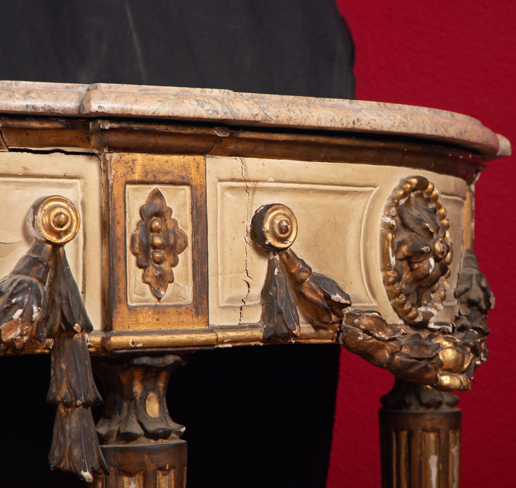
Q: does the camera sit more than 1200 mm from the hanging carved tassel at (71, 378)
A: no
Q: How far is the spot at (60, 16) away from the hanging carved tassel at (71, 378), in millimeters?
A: 480
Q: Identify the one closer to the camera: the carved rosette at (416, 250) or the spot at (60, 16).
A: carved rosette at (416, 250)
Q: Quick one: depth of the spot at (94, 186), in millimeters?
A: 781
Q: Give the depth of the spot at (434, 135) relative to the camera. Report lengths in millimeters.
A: 855
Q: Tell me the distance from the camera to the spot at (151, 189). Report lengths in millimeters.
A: 785
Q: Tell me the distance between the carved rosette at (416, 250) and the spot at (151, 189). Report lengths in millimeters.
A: 217
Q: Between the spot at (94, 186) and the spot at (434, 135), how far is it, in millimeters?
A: 264
